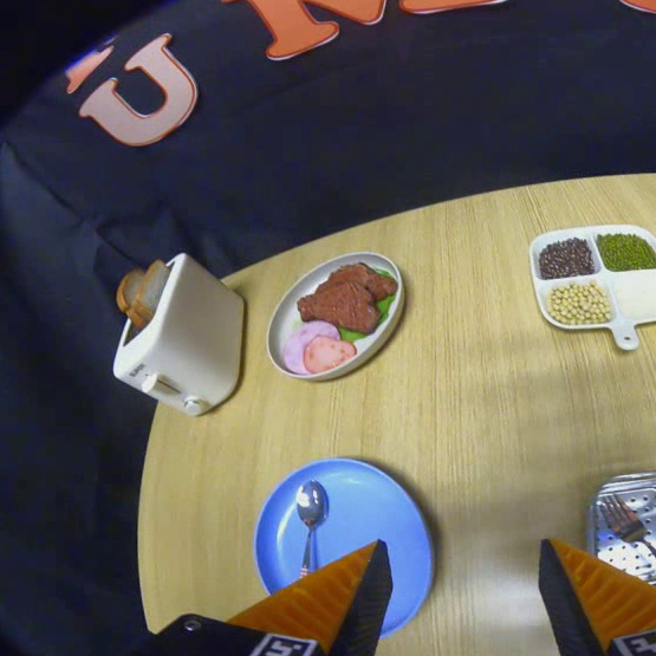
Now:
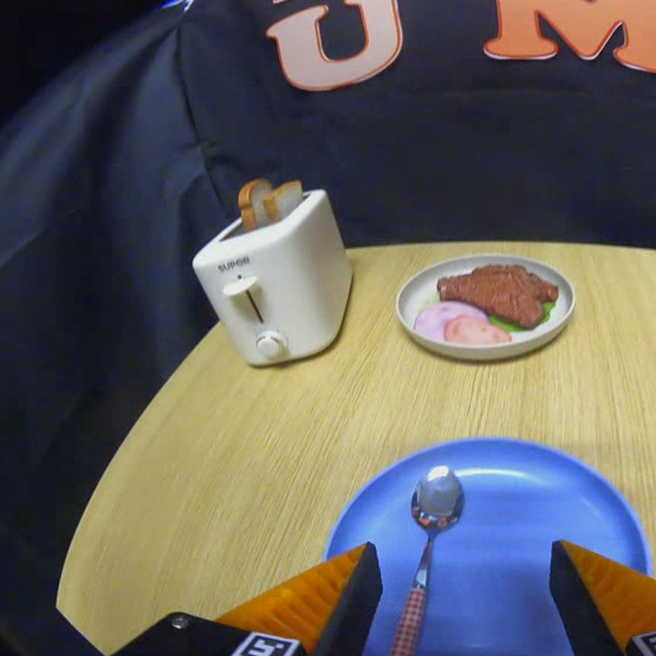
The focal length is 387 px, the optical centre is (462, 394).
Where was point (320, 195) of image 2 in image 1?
[181, 261]
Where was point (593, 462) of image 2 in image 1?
[413, 462]
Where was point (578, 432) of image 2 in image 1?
[404, 432]
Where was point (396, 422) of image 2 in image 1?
[286, 445]
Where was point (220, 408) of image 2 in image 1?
[186, 453]
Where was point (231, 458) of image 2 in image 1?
[203, 491]
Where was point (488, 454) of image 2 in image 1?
[333, 469]
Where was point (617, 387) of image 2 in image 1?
[440, 380]
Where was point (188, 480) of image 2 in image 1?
[185, 513]
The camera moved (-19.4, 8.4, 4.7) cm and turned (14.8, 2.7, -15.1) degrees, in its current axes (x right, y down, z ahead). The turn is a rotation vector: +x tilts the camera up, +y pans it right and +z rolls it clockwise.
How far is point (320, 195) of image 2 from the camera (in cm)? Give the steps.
In image 1: (181, 261)
Lens distortion: too large to triangulate
Estimated depth ~ 38.3 cm
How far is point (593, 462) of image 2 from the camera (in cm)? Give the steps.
In image 1: (413, 462)
Lens distortion: too large to triangulate
Estimated depth ~ 28.8 cm
